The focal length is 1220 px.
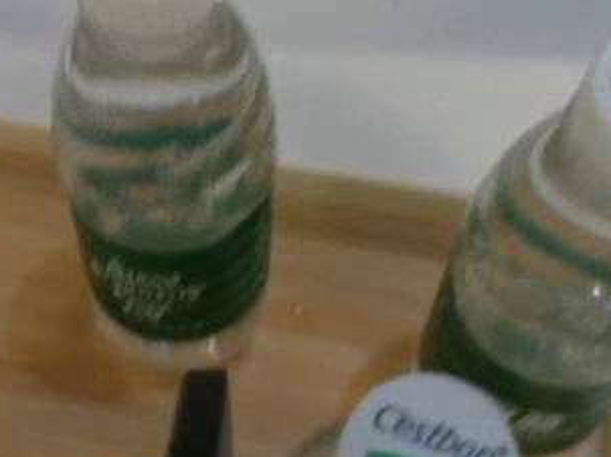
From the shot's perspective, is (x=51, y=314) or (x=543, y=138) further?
(x=51, y=314)

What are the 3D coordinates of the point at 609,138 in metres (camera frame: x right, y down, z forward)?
(0.062, -0.018, 0.250)

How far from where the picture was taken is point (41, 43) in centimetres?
48.1

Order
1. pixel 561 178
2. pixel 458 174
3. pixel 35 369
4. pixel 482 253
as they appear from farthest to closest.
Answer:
pixel 458 174 > pixel 35 369 > pixel 482 253 > pixel 561 178

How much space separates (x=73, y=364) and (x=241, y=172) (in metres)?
0.137

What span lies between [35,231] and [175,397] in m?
0.083

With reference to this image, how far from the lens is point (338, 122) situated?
0.467m

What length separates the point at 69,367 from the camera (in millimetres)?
419

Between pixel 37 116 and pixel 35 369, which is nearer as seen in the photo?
pixel 35 369

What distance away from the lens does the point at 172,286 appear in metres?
0.352

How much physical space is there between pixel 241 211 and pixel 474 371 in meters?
0.076

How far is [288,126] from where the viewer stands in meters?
0.466

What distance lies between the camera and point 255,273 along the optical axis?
15.06 inches

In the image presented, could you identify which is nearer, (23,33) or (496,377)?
(496,377)

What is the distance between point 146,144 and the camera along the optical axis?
294 mm

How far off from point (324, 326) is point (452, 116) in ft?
0.332

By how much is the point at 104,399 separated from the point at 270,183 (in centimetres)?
11.5

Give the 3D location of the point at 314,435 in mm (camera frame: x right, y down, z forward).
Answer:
(3, 67, 397)

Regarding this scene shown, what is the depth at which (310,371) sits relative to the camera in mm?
420

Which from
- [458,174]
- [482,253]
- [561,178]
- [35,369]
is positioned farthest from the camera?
[458,174]

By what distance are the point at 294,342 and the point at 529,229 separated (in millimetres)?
155

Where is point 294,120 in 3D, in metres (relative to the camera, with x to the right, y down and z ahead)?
(-0.004, -0.042, 0.468)

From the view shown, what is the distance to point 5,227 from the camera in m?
0.442
